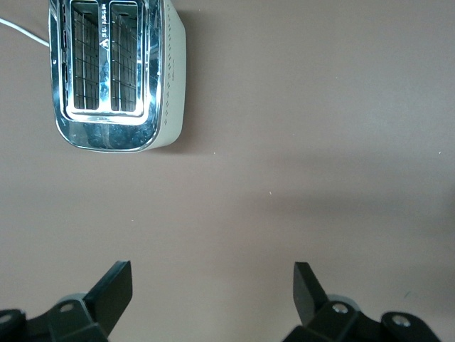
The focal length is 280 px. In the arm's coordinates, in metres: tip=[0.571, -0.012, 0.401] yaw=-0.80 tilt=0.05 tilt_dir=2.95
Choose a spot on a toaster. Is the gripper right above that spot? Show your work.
Toaster: at (119, 50)
Going straight down, the gripper lands at: (232, 181)
Offset right in the picture ≈ -0.155 m
Offset up in the picture ≈ 0.213 m
Picture right, in the arm's axes = (cos(yaw), sin(yaw)) = (cos(-0.80), sin(-0.80)) = (0.697, -0.717)
Picture up, in the arm's axes = (-sin(yaw), cos(yaw)) = (0.717, 0.697)
Move = offset right × picture right + offset up × picture up = -0.155 × (0.697, -0.717) + 0.213 × (0.717, 0.697) = (0.045, 0.260) m
Goal = tip + move = (0.571, -0.012) + (0.045, 0.260) = (0.616, 0.248) m
Length of the move = √(0.045² + 0.260²) = 0.264 m
Lined up (within 0.02 m)? 0.264 ≥ 0.02, so no
